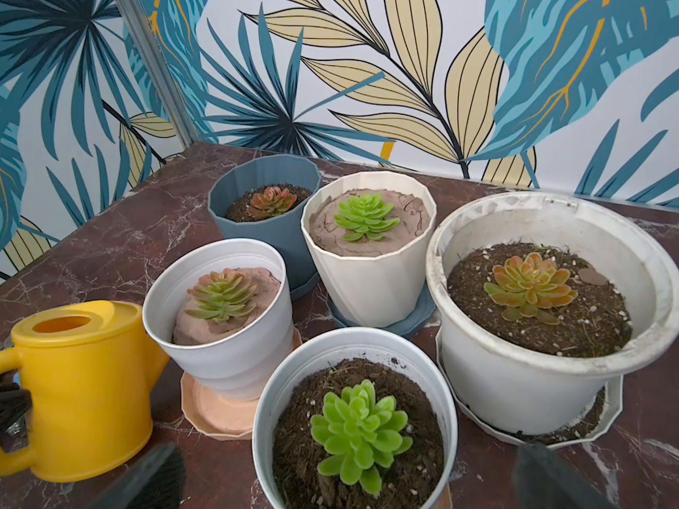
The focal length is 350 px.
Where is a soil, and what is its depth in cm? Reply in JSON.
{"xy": [335, 507], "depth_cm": 21.7}
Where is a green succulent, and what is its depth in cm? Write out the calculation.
Pixel: (363, 210)
Edge pixels: (344, 228), (392, 205)
Size in pixels = √((392 - 344)² + (228 - 205)²) = 53 px
Actual size ≈ 5.3 cm
Depth = focal length · actual size / size in pixels = 350 · 5.3 / 53 = 35.0 cm
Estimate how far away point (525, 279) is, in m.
0.28
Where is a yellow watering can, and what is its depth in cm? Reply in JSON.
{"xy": [87, 359], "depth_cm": 28.6}
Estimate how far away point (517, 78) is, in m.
0.50
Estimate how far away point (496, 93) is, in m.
0.52
